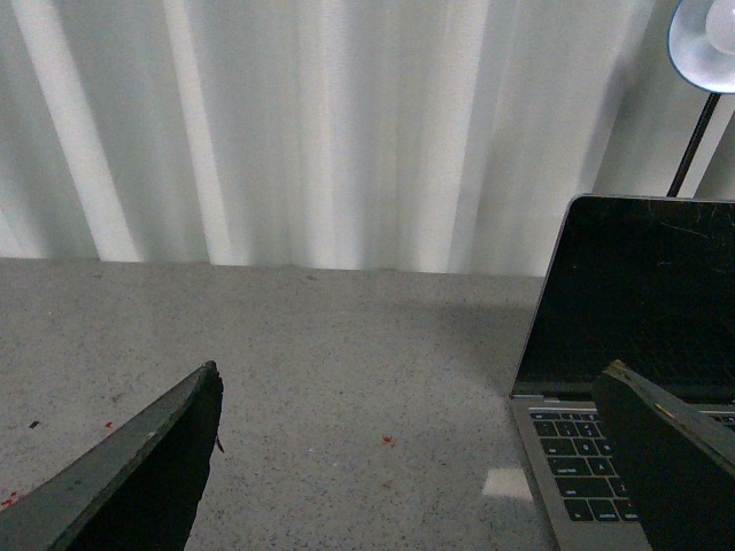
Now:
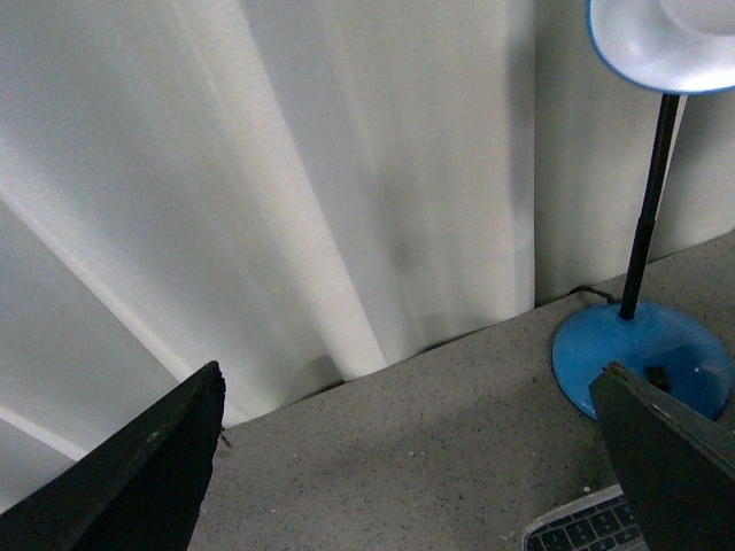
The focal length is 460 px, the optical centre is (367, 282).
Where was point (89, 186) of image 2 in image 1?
[353, 41]
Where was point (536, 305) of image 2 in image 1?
hidden
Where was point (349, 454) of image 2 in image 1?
[407, 303]
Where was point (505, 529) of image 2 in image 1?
[509, 363]
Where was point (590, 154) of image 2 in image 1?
[641, 167]
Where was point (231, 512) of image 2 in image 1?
[312, 306]
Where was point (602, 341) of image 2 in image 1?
hidden
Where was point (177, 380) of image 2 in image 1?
[308, 211]
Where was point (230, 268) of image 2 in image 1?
[388, 140]
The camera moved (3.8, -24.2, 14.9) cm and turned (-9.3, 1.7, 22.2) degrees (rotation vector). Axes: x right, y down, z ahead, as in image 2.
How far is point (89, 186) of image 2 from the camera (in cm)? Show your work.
In image 1: (353, 41)
Lens distortion: small
Corrected for the turn = (353, 41) rotated by (9.3, -1.7, -22.2) degrees = (222, -34)
Shift in y = -34 − 186 = -220 px
Pixels from centre = -34 − 282 = -316 px
Depth = (focal length × move down − pixels from centre × move ahead) ÷ shift = (460 × (-24.2) − (-316) × 14.9) ÷ (-220) = (-11132 − (-4708.4)) ÷ (-220) = -6423.6 ÷ (-220) = 29.2 cm
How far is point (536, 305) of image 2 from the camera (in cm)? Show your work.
In image 1: hidden, so can't triangulate
Depth ≈ 51.1 cm
